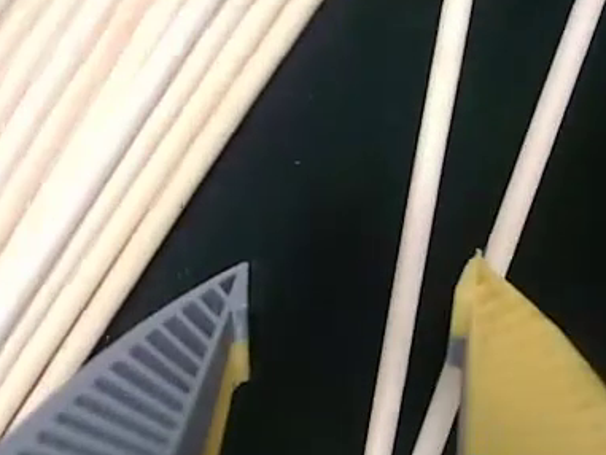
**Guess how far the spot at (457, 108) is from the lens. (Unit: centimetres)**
14.3cm

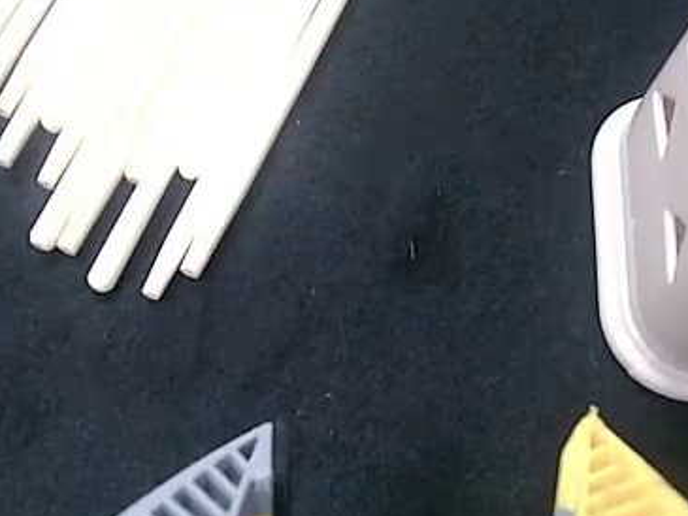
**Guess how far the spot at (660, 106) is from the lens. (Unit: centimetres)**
17.5cm

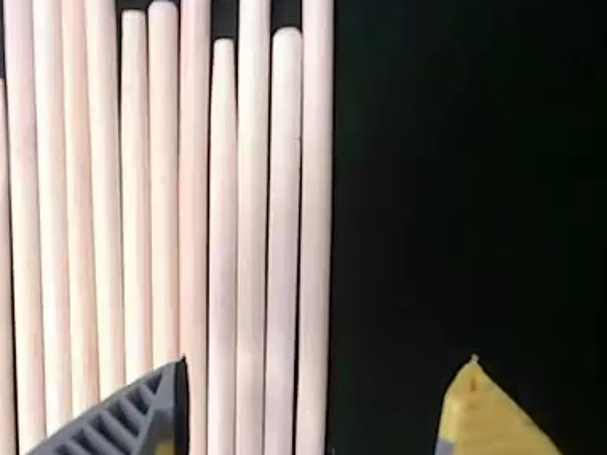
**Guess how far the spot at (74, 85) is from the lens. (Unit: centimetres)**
13.7cm

